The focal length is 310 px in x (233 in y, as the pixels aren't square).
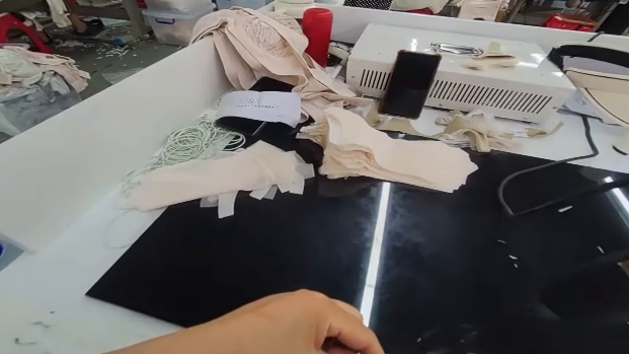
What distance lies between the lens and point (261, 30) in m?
0.50

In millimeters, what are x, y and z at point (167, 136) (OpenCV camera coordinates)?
(-229, -84, 481)

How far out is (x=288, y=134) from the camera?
50.6cm

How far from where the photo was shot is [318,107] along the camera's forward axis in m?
0.53

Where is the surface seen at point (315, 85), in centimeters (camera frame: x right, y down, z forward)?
(0.1, -22.2, 54.3)

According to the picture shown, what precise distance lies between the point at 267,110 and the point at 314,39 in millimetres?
275

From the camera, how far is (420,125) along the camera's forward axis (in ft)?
1.84

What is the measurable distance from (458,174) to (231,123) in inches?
14.25

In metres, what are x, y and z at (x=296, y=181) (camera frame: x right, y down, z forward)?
(-0.025, 0.006, 0.431)

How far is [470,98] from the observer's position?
22.10 inches

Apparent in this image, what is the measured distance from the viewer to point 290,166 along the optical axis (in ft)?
1.44

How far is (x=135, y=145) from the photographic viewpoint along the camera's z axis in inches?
17.42

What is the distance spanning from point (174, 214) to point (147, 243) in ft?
0.15

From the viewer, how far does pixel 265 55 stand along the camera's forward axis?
1.661 feet

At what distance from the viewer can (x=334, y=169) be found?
0.43 metres

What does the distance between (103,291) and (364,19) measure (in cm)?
81.8
